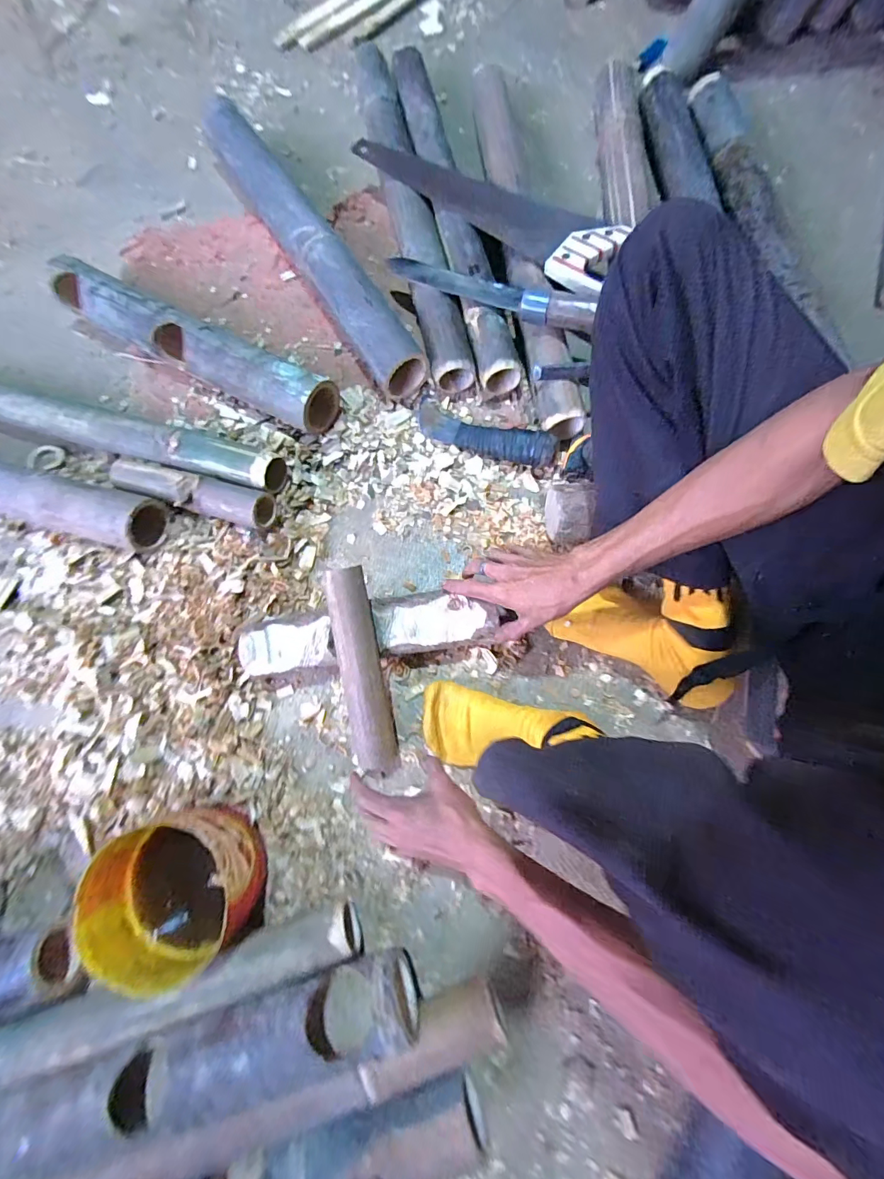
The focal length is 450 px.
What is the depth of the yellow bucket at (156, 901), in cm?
48.3
